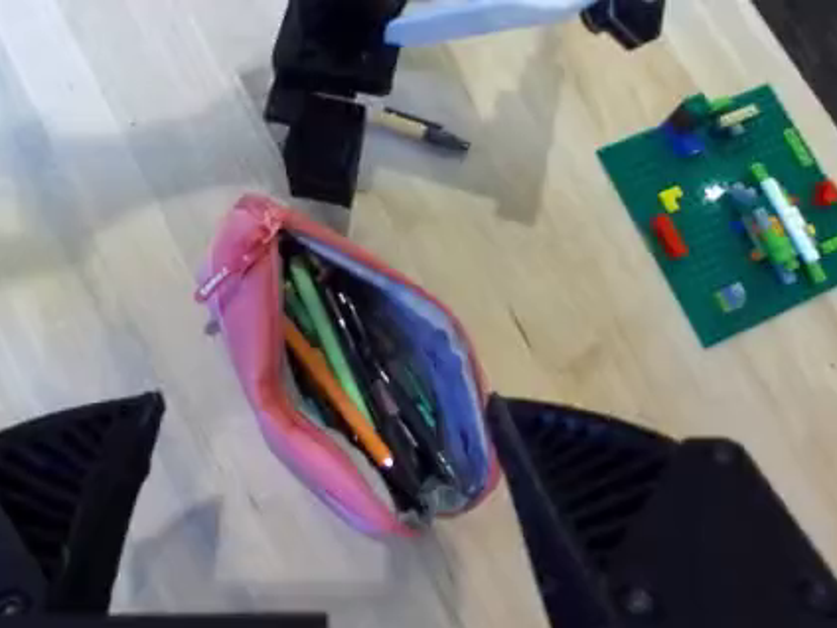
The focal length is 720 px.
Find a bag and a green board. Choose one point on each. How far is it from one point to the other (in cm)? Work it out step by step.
Bag: at (241, 283), depth ≈ 39.7 cm
Green board: at (646, 166), depth ≈ 52.6 cm
Offset across the image ≈ 29.7 cm
Depth offset = 52.6 − 39.7 = 12.9 cm
Total distance = √(offset across the image² + depth offset²) = √(29.7² + 12.9²) = 32.4 cm
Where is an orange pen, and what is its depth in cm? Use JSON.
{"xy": [306, 354], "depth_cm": 42.4}
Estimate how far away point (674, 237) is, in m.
0.51
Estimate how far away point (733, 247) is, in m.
0.52
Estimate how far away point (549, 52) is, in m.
0.54
